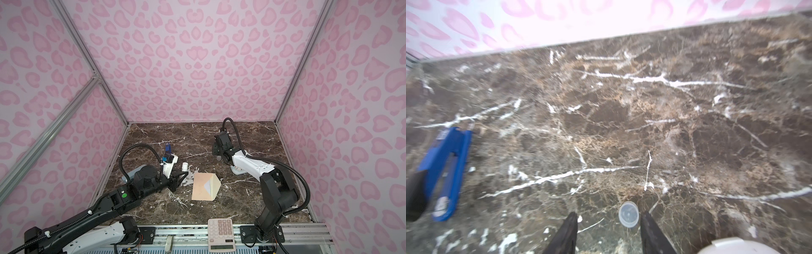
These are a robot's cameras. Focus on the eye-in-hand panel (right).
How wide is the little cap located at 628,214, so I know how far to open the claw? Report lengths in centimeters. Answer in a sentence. To grasp the little cap located at 628,214, the gripper must open about 2.9 centimeters.
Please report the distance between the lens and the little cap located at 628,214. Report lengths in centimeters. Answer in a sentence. The little cap located at 628,214 has a depth from the camera of 19.7 centimeters.
